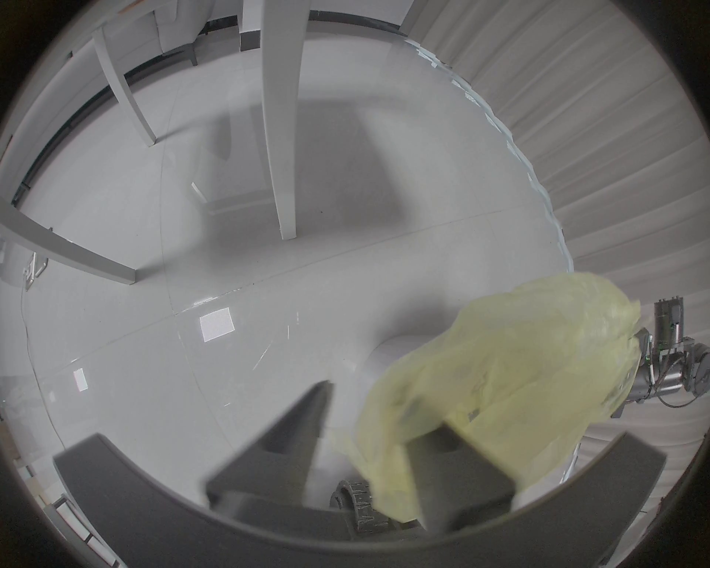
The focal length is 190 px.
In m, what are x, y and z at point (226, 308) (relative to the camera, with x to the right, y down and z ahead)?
(-0.212, 0.040, 0.284)

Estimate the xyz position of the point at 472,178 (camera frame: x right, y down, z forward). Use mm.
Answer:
(388, -346, 516)

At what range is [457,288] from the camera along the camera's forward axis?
414 mm

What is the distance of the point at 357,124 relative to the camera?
0.43 m

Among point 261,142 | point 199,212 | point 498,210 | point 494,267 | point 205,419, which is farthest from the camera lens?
point 498,210

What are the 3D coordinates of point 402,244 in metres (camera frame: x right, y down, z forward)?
(0.103, -0.084, 0.392)

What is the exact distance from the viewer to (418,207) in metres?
0.42

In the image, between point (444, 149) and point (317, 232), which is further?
point (444, 149)

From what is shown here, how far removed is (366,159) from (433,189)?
0.629 feet

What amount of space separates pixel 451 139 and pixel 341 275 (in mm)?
648

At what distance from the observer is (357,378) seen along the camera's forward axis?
32.2 centimetres

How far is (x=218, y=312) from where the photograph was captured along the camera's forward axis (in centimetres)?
27.9

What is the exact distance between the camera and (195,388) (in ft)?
0.80

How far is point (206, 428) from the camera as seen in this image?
0.767ft

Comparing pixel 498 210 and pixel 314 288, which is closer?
pixel 314 288

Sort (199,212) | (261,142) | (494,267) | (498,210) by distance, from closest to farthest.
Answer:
(199,212) < (261,142) < (494,267) < (498,210)

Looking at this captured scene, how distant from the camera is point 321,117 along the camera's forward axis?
0.40 meters

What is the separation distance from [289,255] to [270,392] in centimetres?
23.9

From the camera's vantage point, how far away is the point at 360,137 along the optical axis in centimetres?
42.0

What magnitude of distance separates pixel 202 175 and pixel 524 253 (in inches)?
37.67

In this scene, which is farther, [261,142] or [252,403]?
[261,142]

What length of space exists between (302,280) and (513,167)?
1062 millimetres

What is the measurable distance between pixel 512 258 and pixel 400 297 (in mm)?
451
